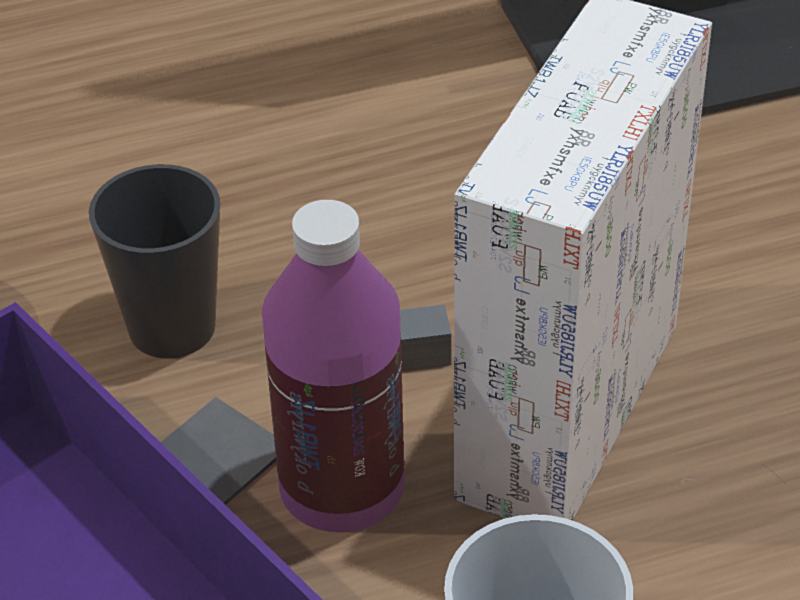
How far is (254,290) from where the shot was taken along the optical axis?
1.098 m

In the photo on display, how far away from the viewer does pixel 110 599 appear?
0.943 metres

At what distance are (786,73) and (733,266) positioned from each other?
173 millimetres

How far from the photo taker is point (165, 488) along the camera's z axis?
933 millimetres

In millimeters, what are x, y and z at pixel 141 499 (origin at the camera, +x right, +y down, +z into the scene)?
(-131, 101, 971)

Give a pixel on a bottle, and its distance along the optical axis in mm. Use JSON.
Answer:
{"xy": [335, 376], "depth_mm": 892}

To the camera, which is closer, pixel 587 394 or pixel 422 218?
pixel 587 394

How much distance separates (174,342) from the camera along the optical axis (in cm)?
105.1

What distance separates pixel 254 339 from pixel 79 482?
134mm

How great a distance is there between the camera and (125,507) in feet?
3.227

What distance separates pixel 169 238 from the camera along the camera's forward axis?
1.066 m

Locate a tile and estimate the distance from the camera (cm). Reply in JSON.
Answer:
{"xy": [222, 448], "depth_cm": 101.0}

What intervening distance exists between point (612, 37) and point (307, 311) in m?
0.197

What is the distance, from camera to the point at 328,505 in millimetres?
959

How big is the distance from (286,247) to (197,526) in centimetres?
24.6

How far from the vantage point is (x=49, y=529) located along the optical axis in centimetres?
97.4

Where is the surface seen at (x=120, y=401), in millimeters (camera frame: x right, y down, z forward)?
(-151, 55, 1040)

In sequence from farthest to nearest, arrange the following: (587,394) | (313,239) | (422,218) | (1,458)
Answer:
(422,218) > (1,458) > (587,394) > (313,239)

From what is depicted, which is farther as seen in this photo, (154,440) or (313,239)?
(154,440)
